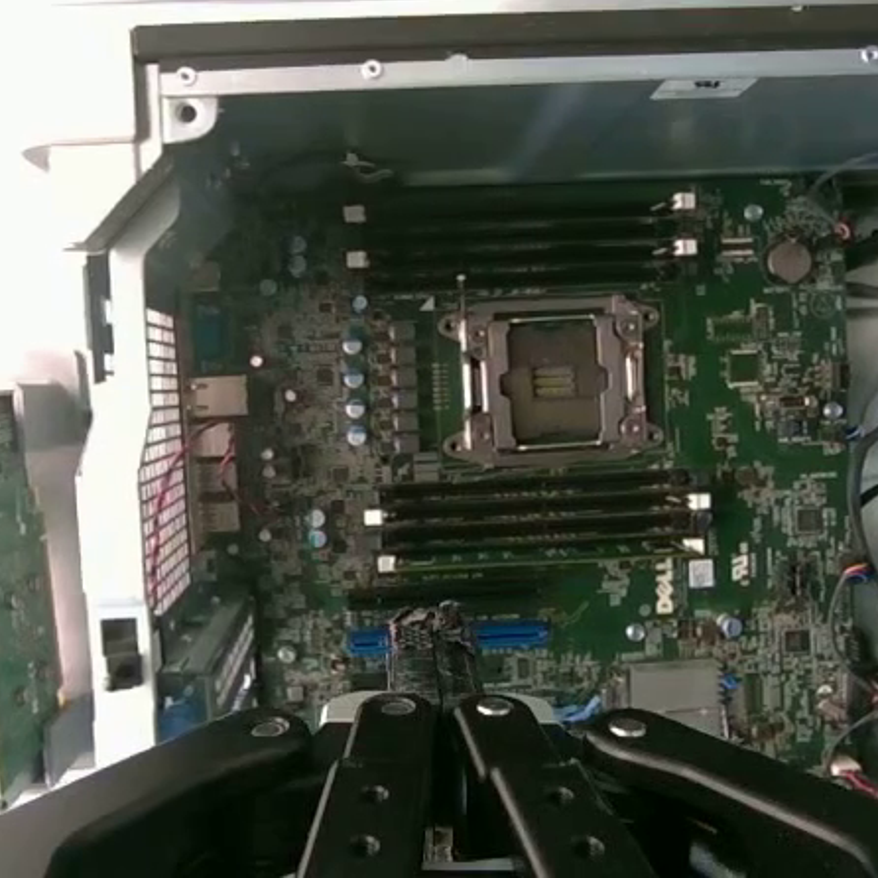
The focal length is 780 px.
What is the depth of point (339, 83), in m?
0.207
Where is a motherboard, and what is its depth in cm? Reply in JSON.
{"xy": [544, 406], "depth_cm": 35.8}
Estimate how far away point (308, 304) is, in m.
0.355
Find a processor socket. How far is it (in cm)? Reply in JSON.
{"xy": [552, 367], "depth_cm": 35.7}
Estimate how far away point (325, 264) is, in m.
0.354
